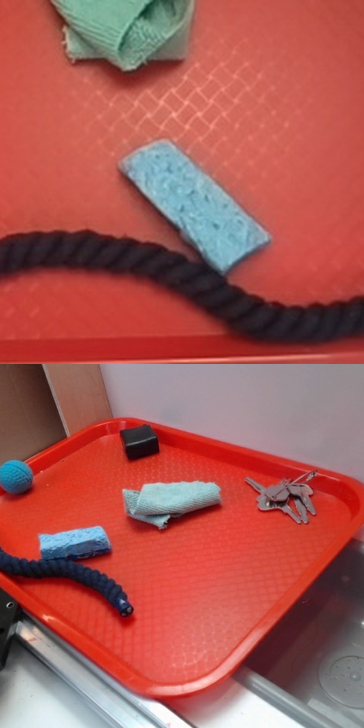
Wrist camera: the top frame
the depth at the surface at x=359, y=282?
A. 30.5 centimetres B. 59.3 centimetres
A. 30.5 centimetres

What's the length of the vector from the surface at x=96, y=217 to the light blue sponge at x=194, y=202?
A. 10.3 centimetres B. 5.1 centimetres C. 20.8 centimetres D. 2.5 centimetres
B. 5.1 centimetres

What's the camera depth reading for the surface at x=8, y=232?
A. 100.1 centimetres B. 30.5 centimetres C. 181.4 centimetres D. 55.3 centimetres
B. 30.5 centimetres

